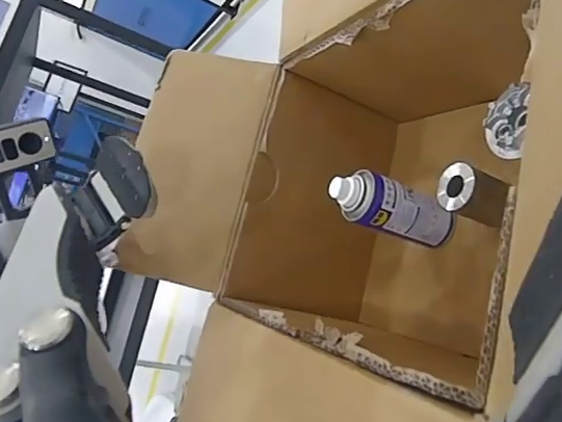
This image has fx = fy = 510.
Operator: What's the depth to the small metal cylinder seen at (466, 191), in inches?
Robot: 14.4 in from the camera.
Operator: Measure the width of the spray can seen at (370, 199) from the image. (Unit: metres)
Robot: Maybe 0.040 m.
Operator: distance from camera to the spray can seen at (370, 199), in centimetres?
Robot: 39.4 cm.
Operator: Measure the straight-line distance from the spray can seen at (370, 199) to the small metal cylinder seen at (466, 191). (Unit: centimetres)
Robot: About 7.4 cm.
